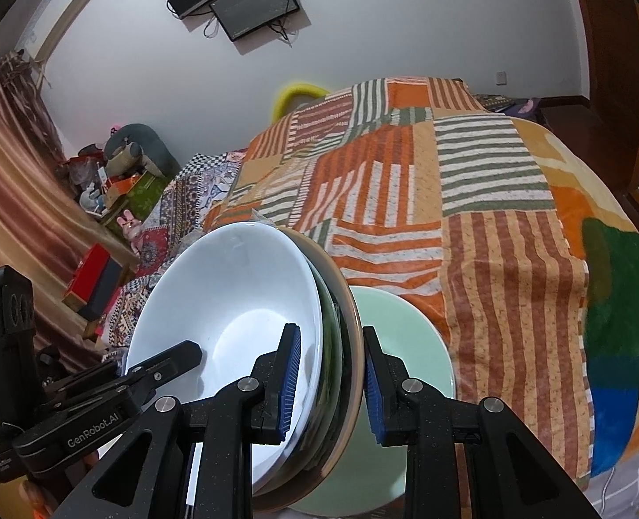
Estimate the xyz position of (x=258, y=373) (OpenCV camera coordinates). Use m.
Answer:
(-0.021, 0.038, 0.085)

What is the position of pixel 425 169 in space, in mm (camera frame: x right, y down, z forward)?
(133, -114, 314)

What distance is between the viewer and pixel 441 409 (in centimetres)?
6.3

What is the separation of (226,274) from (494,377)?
7.82 inches

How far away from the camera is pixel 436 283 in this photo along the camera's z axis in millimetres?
203

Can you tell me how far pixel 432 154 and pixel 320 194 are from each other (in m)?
0.167

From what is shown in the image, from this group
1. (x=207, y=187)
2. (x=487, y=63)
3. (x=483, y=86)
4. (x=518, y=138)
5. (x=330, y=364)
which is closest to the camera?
(x=330, y=364)

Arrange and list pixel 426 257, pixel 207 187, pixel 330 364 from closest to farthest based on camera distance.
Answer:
pixel 330 364 < pixel 426 257 < pixel 207 187

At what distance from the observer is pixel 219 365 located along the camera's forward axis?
0.158 m

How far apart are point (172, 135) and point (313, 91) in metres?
0.916

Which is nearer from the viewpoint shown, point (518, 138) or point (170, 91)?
point (518, 138)

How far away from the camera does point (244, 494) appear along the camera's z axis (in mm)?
41

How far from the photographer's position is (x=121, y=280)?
37.09 inches

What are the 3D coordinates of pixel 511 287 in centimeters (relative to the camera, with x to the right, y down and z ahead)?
(14.7, 2.1, 17.2)

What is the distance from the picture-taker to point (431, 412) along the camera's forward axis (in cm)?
6.2

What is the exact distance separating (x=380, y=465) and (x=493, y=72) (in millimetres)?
1877

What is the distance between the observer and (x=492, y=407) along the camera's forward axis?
6.0 centimetres

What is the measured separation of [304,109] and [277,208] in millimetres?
495

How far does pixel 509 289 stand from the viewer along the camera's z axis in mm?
173

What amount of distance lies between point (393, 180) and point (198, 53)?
1.495 meters

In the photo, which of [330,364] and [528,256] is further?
[528,256]

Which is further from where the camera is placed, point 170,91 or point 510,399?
point 170,91

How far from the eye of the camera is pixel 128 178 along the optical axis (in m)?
1.396
